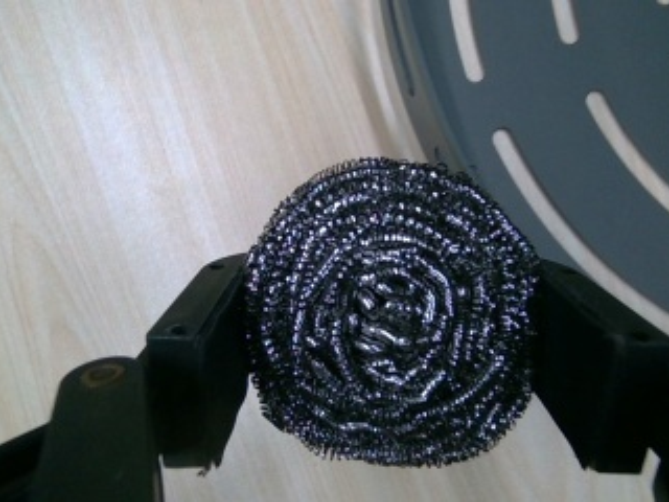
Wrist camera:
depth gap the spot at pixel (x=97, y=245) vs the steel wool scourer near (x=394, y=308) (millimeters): 106
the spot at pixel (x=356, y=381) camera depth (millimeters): 82
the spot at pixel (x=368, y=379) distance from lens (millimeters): 82
